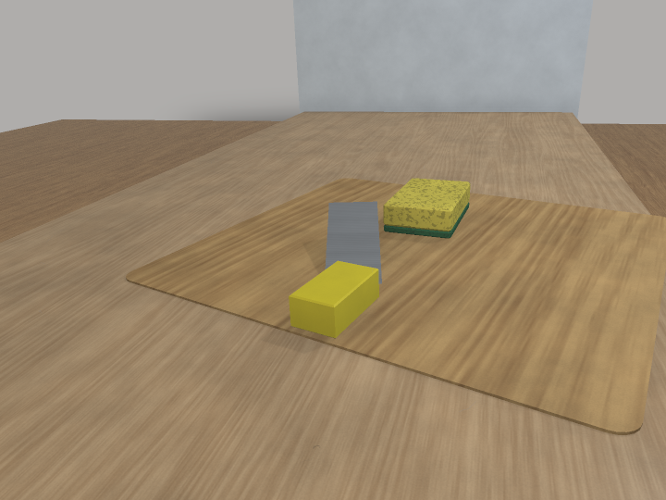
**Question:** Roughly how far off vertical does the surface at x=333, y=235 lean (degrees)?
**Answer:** 72 deg

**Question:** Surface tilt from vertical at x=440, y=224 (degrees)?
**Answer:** 2 deg

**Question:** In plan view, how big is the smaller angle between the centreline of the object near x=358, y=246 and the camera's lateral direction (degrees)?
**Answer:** 88 deg

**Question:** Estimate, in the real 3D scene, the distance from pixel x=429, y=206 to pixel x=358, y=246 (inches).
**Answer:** 3 inches

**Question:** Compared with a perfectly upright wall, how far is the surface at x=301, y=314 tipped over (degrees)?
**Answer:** 0 deg

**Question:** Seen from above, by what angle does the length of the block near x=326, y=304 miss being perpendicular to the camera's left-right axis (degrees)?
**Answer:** 31 deg

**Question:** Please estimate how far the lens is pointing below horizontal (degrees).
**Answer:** 22 deg

